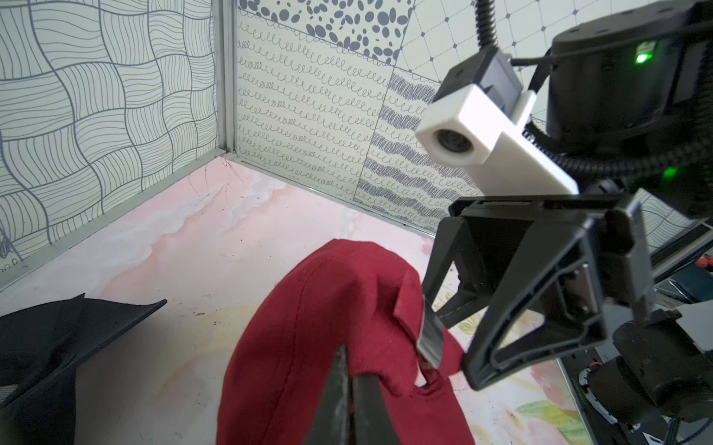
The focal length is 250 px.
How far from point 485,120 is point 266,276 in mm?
338

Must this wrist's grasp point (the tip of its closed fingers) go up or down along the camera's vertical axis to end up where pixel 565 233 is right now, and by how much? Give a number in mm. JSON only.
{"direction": "up", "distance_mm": 43}

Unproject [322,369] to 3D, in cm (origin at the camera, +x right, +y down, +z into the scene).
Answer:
(-1.2, 5.7, 9.9)

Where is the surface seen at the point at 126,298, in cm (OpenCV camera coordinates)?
(-26.5, 9.1, 29.3)

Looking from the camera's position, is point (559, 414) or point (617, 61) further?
point (559, 414)

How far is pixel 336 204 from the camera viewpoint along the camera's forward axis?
1.791ft

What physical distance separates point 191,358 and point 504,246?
31.5 centimetres

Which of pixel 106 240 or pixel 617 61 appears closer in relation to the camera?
pixel 617 61

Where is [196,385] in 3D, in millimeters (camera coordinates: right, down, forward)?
(-157, 160, 253)

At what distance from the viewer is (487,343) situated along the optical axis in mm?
113

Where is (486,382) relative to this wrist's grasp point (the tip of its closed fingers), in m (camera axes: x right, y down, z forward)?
(0.062, 0.022, 0.021)

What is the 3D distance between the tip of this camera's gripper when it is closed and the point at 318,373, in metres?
0.016

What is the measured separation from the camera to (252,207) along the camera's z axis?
46.6 centimetres

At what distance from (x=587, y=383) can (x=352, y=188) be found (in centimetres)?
52.4

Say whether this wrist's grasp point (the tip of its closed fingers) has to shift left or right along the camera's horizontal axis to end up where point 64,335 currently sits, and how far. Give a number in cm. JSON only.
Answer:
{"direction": "left", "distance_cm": 25.2}

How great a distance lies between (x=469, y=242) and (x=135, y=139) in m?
0.503

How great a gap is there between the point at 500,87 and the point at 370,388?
127 millimetres

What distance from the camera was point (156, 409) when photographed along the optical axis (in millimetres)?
231

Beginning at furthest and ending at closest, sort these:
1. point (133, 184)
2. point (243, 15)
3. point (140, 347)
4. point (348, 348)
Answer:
point (243, 15) > point (133, 184) > point (140, 347) > point (348, 348)

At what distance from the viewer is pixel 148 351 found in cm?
26.2

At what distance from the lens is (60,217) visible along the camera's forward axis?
332 mm

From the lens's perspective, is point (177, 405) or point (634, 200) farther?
point (177, 405)

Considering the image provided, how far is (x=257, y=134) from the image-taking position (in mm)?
617

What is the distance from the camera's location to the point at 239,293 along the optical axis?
0.337m

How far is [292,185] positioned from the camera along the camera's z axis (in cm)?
55.2

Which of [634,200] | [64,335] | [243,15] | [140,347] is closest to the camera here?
[634,200]

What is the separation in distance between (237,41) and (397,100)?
0.348 m
